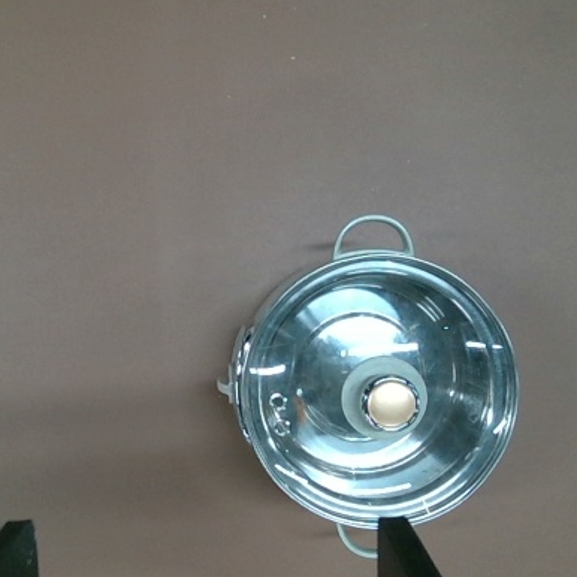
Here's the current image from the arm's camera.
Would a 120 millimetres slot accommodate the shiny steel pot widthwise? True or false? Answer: False.
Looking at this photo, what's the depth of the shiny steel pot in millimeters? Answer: Approx. 463 millimetres.
